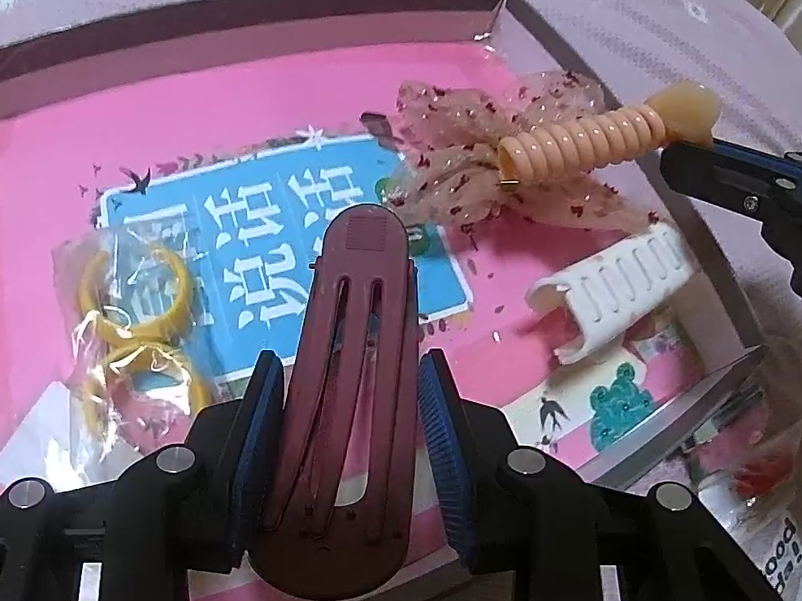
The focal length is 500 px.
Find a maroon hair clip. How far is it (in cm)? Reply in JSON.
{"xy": [349, 379], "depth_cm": 11.6}
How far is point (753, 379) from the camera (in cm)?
15.0
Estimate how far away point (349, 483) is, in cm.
10.2
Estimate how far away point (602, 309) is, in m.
0.139
